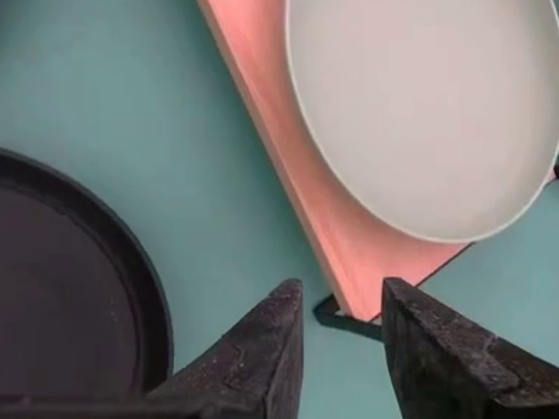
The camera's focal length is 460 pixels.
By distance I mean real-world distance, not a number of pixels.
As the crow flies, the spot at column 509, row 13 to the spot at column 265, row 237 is twenty-one centimetres.
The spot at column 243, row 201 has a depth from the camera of twenty-seven centimetres.
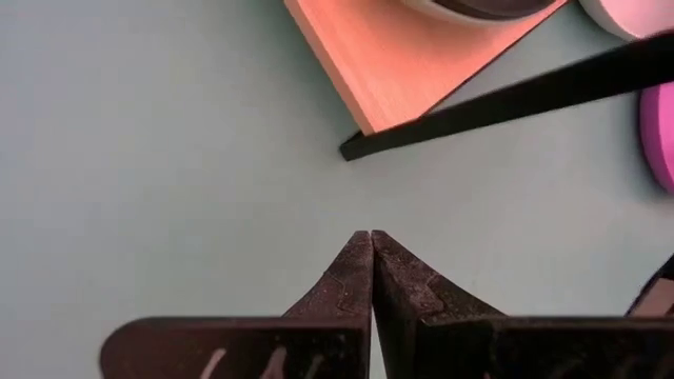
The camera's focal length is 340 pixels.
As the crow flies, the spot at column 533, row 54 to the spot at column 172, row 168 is twenty-nine centimetres.
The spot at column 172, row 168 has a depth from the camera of seventeen centimetres.
